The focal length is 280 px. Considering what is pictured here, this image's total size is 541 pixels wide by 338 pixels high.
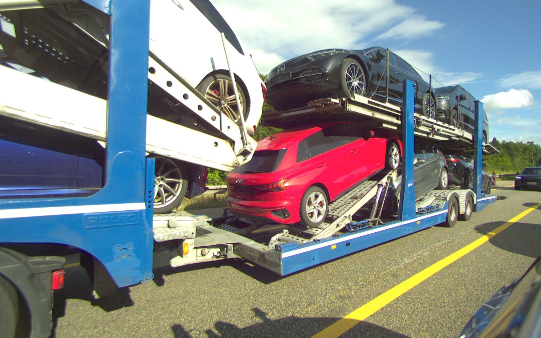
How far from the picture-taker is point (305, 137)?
4671 millimetres

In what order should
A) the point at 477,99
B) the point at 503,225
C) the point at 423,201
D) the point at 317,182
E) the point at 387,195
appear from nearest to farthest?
1. the point at 317,182
2. the point at 387,195
3. the point at 423,201
4. the point at 503,225
5. the point at 477,99

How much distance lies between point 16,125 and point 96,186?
0.68 meters

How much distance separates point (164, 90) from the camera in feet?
7.81

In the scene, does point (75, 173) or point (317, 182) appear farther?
point (317, 182)

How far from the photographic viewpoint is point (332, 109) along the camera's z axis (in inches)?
195

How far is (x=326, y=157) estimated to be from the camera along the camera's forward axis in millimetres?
4628

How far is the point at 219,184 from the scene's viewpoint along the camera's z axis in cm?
325

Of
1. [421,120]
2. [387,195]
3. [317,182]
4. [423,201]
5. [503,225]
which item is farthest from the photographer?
[503,225]

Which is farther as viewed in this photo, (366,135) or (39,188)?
(366,135)

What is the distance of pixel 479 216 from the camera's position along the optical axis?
8495 millimetres

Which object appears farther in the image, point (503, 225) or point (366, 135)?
point (503, 225)

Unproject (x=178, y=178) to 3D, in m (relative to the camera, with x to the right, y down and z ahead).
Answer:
(-1.01, 0.14, 3.18)

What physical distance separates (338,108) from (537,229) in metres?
6.15

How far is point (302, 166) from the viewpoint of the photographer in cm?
436

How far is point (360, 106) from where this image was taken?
187 inches

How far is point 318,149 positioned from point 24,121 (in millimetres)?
3712

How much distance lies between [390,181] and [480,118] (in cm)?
548

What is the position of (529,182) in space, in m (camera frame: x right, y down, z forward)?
(18.10, 1.14, 19.24)

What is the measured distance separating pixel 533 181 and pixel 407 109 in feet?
68.3

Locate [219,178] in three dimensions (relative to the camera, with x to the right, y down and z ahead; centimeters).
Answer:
(-53, 13, 315)

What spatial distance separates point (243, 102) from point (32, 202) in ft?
7.04

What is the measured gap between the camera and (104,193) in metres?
2.39
